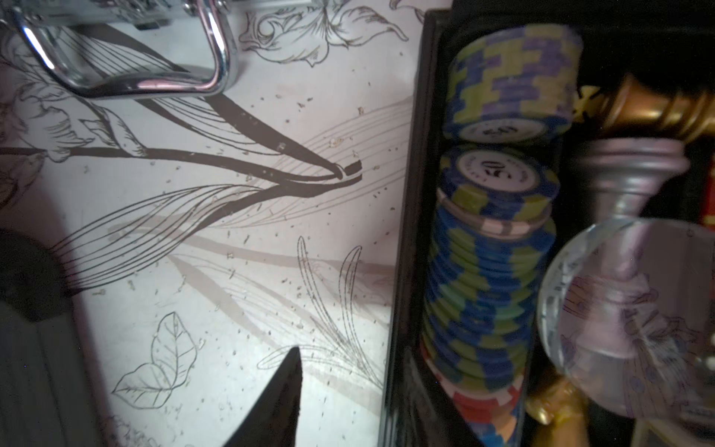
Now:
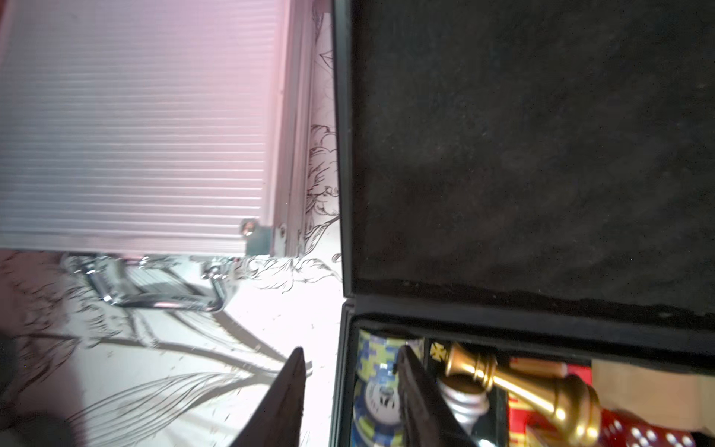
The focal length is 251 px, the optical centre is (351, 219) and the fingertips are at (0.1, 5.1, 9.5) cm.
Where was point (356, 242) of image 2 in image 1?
out of view
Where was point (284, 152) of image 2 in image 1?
out of view
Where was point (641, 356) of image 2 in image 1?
out of view
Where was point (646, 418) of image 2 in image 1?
out of view
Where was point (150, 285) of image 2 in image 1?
[121, 71]
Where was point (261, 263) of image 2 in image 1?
[277, 23]
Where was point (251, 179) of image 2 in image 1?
out of view
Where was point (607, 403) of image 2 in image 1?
out of view
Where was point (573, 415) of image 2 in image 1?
out of view
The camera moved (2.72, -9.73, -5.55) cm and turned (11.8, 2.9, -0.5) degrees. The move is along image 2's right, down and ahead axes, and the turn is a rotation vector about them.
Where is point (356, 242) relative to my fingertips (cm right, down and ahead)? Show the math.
Same point in image 1: out of view, so can't triangulate
Depth ≈ 13.9 cm
Right of the camera = (x − centre x) × depth ÷ focal length = (356 − 351) × 13.9 ÷ 251 = 0.3 cm
Down from the camera = (y − centre y) × depth ÷ focal length = (242 − 219) × 13.9 ÷ 251 = 1.3 cm
Offset = (right, down, depth) − fingertips = (0.3, 1.3, 13.9) − (0.1, 5.1, 9.5) = (0.2, -3.8, 4.4) cm
Between the fingers? no
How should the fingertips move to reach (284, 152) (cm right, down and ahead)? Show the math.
Same point in image 1: out of view, so can't triangulate
Depth ≈ 14.7 cm
Right of the camera ≈ -3.9 cm
Down from the camera ≈ -3.7 cm
Offset = (right, down, depth) − fingertips = (-3.9, -3.7, 14.7) − (0.1, 5.1, 9.5) = (-4.0, -8.8, 5.2) cm
Between the fingers? no
